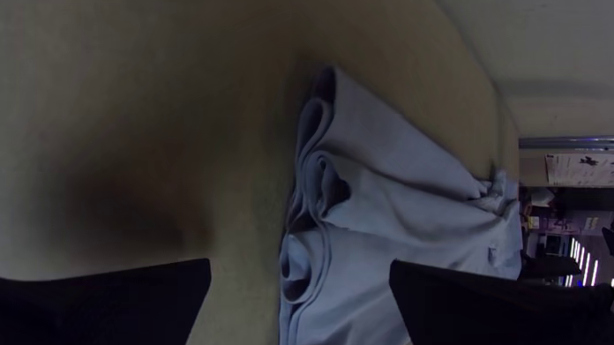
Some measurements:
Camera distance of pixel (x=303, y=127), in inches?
About 6.3 inches.

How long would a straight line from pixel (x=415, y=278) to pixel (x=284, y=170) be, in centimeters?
About 8.9 centimeters.

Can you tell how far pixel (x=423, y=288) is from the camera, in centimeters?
About 7.9 centimeters.

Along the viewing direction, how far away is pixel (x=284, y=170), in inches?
About 6.1 inches.

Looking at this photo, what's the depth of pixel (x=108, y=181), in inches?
About 3.7 inches.

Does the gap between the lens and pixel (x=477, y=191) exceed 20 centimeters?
Yes.

